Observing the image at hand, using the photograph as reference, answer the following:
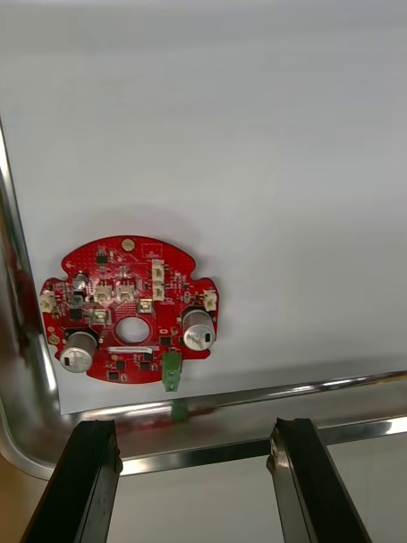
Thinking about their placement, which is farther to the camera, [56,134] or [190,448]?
[190,448]

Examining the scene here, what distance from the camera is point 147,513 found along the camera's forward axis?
23.2cm

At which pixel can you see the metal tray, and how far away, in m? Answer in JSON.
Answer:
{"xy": [260, 445], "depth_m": 0.190}

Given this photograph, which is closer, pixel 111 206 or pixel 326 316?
pixel 111 206

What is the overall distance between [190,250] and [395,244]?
11.7cm

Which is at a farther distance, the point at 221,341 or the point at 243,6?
the point at 221,341

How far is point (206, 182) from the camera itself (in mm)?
180

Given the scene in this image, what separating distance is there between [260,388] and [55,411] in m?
0.12

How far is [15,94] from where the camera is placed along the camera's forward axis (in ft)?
0.52

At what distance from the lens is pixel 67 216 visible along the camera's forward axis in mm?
176

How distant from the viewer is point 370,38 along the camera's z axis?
173 millimetres

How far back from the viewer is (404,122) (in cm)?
18.5

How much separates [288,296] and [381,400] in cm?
8.1

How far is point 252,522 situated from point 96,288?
199mm

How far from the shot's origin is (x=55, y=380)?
0.644 feet

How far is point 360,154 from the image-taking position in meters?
0.19

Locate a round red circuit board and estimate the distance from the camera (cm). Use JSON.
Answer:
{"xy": [127, 309], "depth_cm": 18.2}

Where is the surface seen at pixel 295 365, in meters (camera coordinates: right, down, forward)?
(0.055, 0.056, 0.212)

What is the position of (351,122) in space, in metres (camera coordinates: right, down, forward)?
(0.077, -0.078, 0.181)
